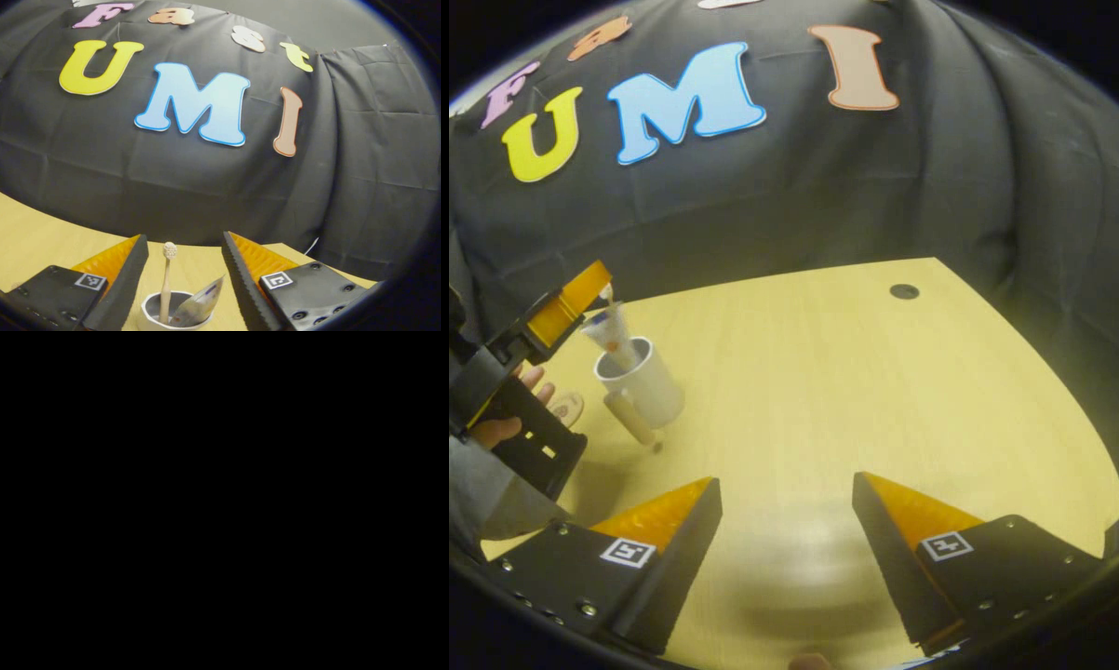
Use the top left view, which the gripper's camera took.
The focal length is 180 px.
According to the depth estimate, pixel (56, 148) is 16.6 inches from the camera.
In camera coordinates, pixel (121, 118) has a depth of 21.3 inches.
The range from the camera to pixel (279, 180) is 29.4 inches.
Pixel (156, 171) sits 22.3 inches from the camera.
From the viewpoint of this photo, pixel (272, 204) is 28.9 inches away.
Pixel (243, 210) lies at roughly 27.2 inches from the camera.
